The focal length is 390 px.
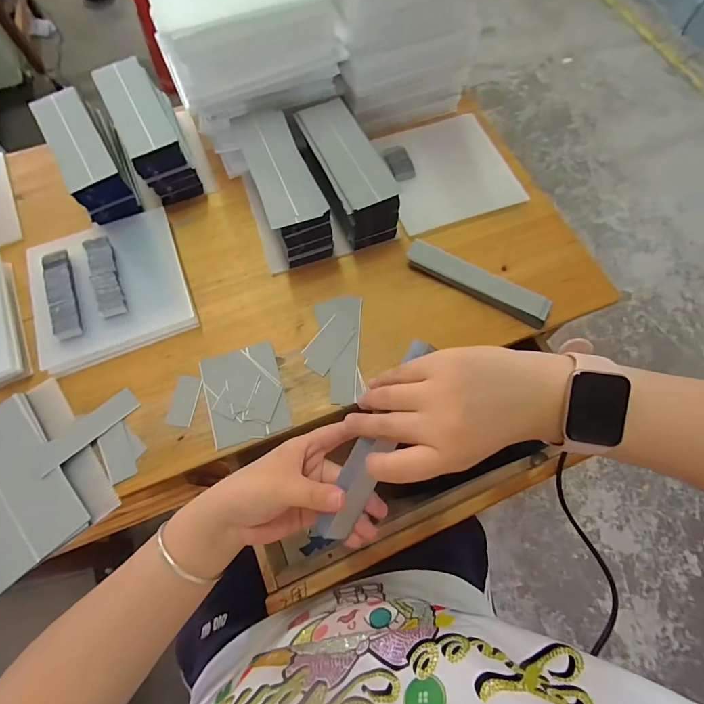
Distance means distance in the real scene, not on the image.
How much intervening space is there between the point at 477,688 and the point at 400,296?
1.094ft

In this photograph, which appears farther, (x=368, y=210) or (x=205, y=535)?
(x=368, y=210)

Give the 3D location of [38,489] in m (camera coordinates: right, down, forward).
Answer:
(-0.289, 0.127, 0.352)

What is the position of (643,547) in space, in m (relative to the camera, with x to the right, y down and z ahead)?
(0.780, 0.526, 1.045)

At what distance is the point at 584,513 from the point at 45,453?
48.55 inches

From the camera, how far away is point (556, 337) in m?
1.27

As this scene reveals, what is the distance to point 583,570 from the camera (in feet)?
3.30

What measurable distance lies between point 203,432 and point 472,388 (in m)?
0.27

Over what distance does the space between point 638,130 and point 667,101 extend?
362 mm

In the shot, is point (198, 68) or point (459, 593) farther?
point (459, 593)

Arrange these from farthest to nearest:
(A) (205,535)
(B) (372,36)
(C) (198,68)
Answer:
(B) (372,36) → (C) (198,68) → (A) (205,535)

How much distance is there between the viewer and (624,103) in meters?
1.62

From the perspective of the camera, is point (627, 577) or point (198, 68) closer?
point (198, 68)

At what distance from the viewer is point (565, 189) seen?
5.102 feet

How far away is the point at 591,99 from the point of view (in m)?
1.65

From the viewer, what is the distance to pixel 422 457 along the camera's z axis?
0.739 feet

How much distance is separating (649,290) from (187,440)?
1533 mm

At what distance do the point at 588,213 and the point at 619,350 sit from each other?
57.0cm

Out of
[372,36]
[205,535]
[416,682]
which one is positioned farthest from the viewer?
[372,36]

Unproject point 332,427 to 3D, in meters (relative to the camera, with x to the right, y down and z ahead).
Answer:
(-0.017, 0.064, 0.327)

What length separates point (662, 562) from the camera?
1026 millimetres

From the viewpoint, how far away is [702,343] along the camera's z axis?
1.30m

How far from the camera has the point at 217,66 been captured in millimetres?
391
